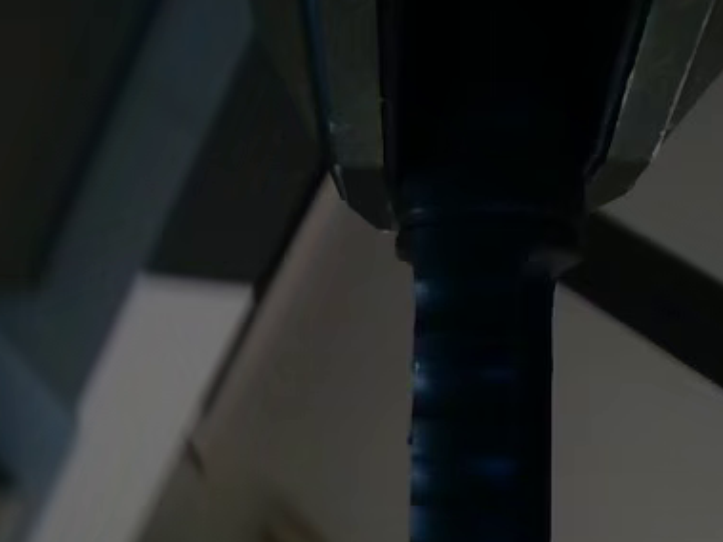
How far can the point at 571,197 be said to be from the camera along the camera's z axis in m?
0.073

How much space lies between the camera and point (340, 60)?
0.230 feet

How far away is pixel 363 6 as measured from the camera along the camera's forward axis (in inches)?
2.60

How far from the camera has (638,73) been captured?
0.241ft

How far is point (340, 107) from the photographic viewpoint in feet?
0.246

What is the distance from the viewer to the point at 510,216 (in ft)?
0.236

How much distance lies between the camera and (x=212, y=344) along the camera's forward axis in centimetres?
77.5

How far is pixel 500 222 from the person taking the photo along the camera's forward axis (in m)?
0.072
